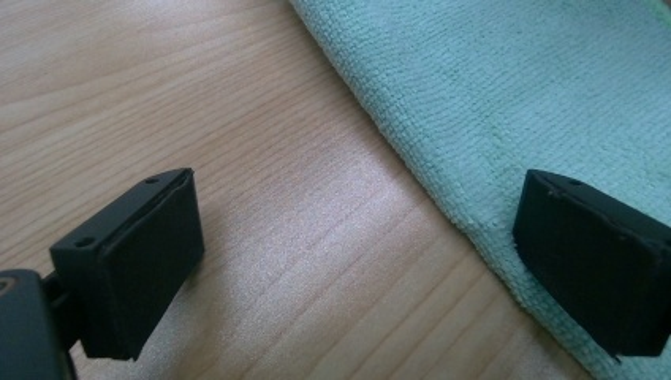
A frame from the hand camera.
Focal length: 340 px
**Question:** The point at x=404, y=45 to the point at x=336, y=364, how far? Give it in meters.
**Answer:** 0.093 meters

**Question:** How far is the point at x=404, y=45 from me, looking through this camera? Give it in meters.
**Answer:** 0.105 meters

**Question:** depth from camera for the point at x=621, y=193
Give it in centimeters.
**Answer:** 9.6 centimeters

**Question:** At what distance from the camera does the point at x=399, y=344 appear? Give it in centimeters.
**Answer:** 8.9 centimeters

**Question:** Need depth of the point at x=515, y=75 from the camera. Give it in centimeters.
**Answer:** 11.1 centimeters

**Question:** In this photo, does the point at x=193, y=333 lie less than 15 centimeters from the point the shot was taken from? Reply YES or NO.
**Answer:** YES

